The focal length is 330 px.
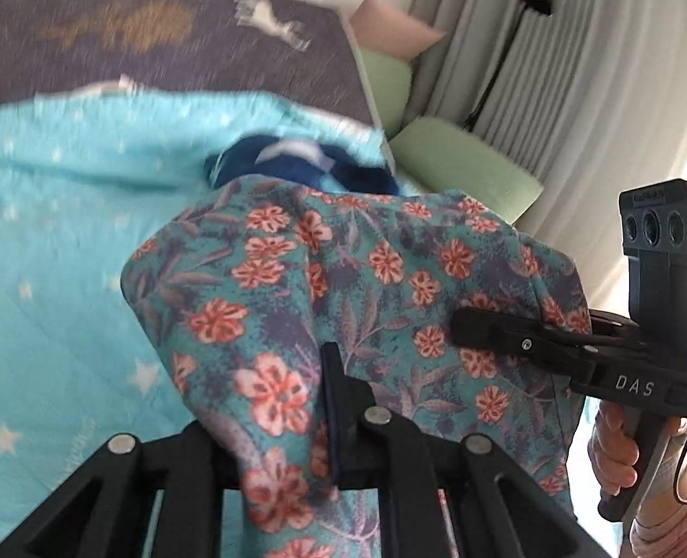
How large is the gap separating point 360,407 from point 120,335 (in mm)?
219

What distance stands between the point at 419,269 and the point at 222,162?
1.101 ft

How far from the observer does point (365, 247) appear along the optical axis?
0.499ft

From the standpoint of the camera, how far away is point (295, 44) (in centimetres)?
82.6

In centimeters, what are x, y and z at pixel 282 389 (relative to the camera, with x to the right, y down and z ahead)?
(-1.5, 2.9, 8.3)

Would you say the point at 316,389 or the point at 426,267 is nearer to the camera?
the point at 316,389

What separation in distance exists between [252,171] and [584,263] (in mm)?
1133

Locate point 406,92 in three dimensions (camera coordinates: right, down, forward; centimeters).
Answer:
(27.6, -74.4, 118.2)

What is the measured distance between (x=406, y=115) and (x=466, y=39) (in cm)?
44.1

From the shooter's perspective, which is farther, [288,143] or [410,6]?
[410,6]

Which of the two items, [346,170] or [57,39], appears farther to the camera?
[57,39]

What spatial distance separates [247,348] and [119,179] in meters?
0.543

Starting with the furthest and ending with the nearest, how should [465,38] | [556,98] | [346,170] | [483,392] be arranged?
[465,38] > [556,98] > [346,170] > [483,392]

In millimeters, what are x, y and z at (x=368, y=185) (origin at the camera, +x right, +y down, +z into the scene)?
(29, -101, 355)

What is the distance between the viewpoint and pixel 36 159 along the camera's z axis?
1.174 ft

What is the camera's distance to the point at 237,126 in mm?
652

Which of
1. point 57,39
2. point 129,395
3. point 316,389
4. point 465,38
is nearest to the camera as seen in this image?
point 316,389

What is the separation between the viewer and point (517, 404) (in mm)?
143

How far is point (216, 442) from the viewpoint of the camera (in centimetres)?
7.2

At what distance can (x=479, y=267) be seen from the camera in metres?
0.162

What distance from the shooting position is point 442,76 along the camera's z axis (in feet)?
3.826

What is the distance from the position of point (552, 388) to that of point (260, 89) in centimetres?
87.7

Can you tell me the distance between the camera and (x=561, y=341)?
131mm
